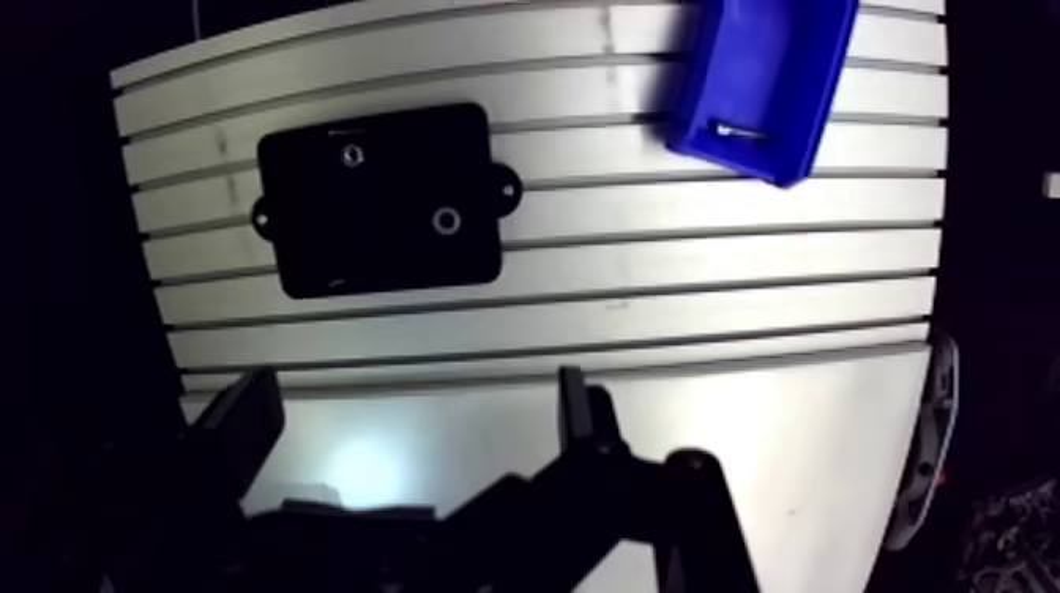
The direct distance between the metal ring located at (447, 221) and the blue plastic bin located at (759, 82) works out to 29 cm.
